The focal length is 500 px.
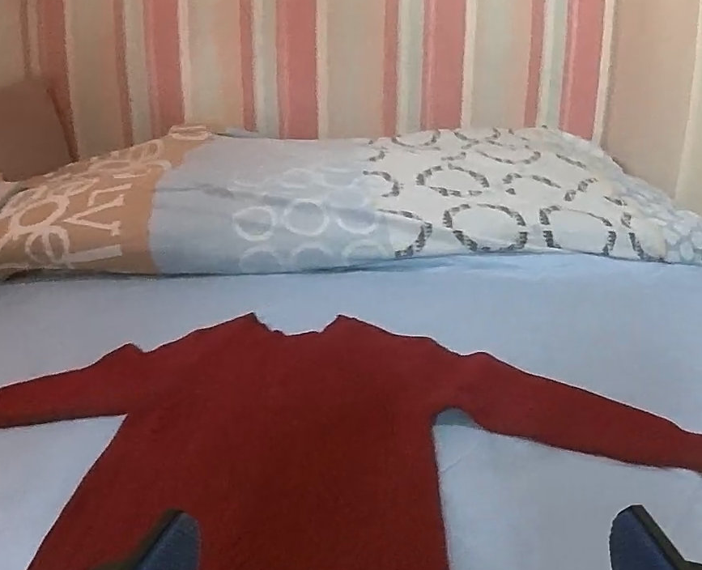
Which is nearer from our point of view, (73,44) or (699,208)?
(699,208)

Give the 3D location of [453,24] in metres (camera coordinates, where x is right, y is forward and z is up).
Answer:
(0.341, 1.637, 0.970)

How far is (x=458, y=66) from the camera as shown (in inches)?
67.28

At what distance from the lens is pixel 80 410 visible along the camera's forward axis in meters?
0.629

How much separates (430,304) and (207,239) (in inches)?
18.34

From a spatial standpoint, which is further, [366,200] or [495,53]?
[495,53]

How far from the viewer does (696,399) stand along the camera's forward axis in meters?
0.582

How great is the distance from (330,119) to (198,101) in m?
0.526

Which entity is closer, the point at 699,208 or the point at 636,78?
the point at 699,208

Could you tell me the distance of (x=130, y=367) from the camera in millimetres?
714

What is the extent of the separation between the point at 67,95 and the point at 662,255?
2.226m

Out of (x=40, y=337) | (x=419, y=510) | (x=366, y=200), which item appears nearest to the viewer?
(x=419, y=510)

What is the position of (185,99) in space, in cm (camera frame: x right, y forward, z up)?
(-66.0, 182.5, 75.1)

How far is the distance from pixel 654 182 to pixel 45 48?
2.410 metres

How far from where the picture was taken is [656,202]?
3.664ft

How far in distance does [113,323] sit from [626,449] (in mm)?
861

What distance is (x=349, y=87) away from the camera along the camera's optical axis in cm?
177.9

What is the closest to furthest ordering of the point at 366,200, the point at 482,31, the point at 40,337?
the point at 40,337 → the point at 366,200 → the point at 482,31

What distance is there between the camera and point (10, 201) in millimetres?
1176

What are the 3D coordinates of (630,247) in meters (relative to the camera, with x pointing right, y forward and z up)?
(0.597, 0.966, 0.102)

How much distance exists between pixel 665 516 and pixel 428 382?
13.61 inches

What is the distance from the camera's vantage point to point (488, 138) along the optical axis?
1497 mm

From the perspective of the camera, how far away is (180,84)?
179.7cm
